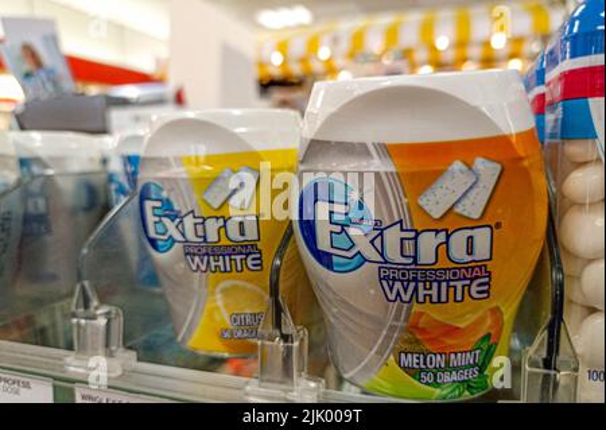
### From this vantage point, how far off is the white flip lid at (419, 108)? Give it in m.
About 0.243 metres.

### From this vantage point, how far off is the white container on shelf at (410, 202)? Give it in m.
About 0.246 metres.

### How wide is the white container on shelf at (410, 202), so I know how far to open the claw? Give it in m.
About 0.073 metres.

### What's the physical length of the white flip lid at (419, 108)? Give it in m.
About 0.064 metres.

